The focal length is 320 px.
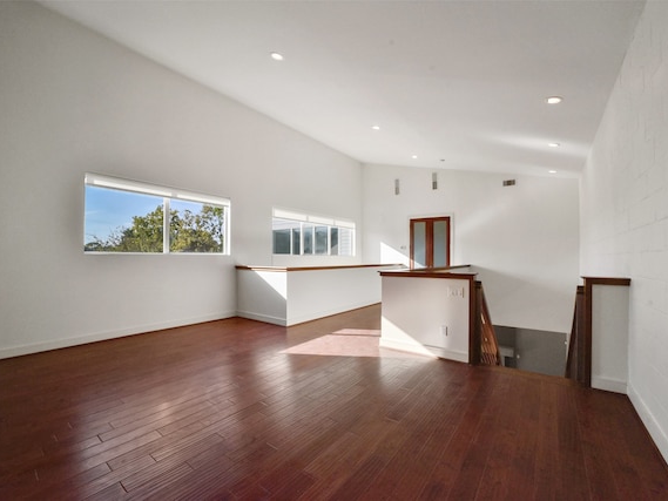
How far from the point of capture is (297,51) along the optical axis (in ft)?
12.0

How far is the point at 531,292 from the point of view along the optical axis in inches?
283

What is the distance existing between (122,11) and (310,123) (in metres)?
3.49

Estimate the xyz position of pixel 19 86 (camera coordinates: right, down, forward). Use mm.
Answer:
(-3482, -1819, 3529)

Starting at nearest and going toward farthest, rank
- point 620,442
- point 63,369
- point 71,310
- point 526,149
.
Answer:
point 620,442
point 63,369
point 71,310
point 526,149

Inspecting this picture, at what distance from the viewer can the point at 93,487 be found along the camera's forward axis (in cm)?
157

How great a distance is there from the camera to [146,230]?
476 centimetres

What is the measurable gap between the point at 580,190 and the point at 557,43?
5.22 meters

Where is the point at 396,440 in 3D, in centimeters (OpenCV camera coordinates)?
(38, 117, 198)

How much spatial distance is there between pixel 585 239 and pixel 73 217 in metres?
7.77

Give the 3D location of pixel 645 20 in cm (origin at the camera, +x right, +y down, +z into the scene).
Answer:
(200, -148, 208)

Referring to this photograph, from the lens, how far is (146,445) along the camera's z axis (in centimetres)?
194

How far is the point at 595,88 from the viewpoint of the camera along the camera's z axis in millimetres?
2988

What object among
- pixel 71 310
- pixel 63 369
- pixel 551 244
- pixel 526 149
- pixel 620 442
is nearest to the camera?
pixel 620 442

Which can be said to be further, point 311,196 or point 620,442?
point 311,196

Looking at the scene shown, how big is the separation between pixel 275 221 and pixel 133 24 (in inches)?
151

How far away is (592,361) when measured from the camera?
9.00 ft

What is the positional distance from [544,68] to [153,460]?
13.1 feet

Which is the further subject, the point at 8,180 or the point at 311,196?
the point at 311,196

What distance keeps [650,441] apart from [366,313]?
442cm

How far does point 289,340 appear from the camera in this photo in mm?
4298

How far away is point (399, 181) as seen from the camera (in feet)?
29.5

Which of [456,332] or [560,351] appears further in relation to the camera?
[560,351]
